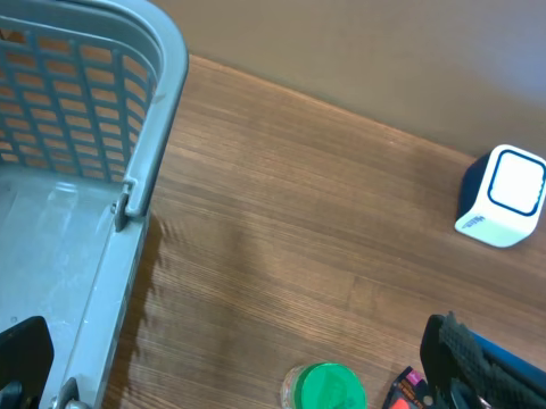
Robot, is the grey basket at 29,85 under 54 centimetres from your finger tips? Answer: yes
